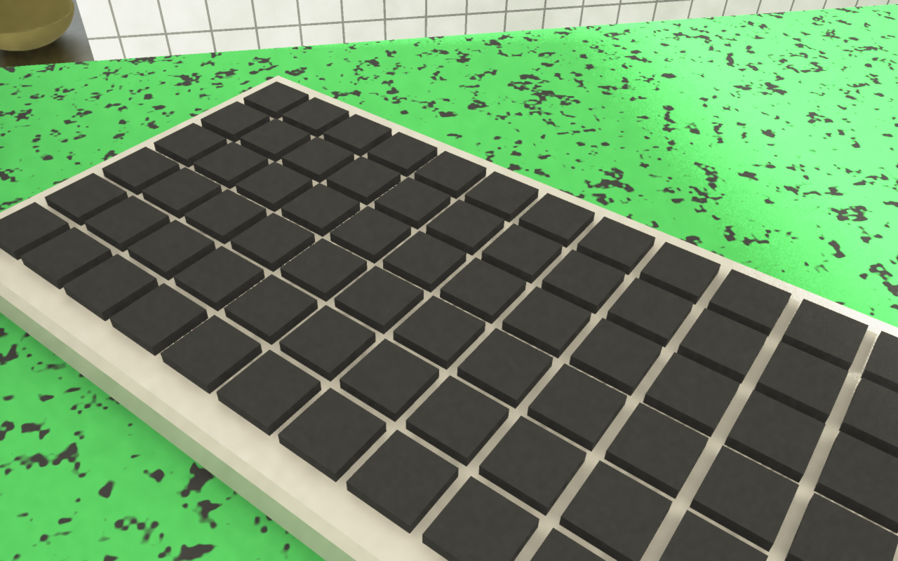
(1) How far away from the viewer does the keyboard at (454, 350) sit?
(A) 0.086 meters
(B) 0.123 meters
(C) 0.176 meters
(D) 0.060 meters
Solution: C
(2) how far between the spot at (288, 348) and the keyboard at (454, 350)
(A) 0.071 meters
(B) 0.039 meters
Solution: B
(3) How far does the spot at (316, 14) lie from the point of view of this shot?
(A) 0.593 meters
(B) 0.323 meters
Solution: A
(4) Is the spot at (363, 424) less than 0.08 meters away from where the picture was taken?
(A) Yes
(B) No
Solution: B
(5) distance from the spot at (377, 306) to the spot at (813, 343)?
(A) 0.072 meters
(B) 0.106 meters
Solution: B
(6) Which of the spot at (245, 151) and the spot at (288, 348) is the camera farther from?
(A) the spot at (288, 348)
(B) the spot at (245, 151)
Solution: B
